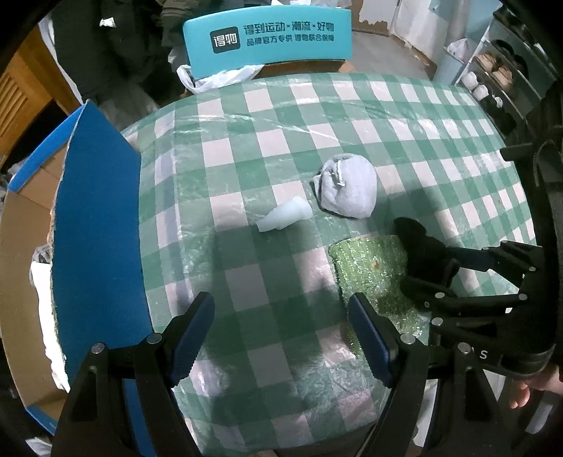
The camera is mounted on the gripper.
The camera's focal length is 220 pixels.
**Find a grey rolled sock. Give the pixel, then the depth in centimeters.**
(348, 190), 16 cm

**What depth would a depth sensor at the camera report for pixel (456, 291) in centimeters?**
About 17 cm.

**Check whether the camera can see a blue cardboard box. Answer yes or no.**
Yes.

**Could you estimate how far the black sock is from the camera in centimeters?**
About 16 cm.

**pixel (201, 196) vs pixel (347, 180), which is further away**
Pixel (201, 196).

